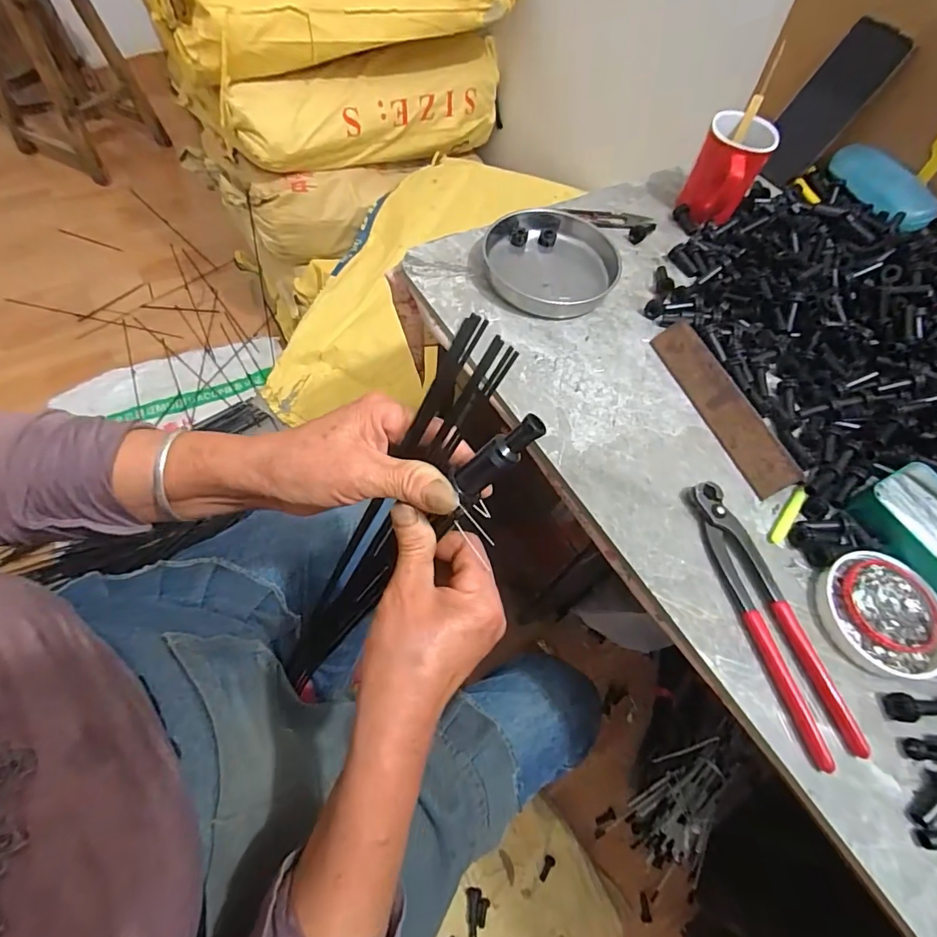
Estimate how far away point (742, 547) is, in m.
0.342
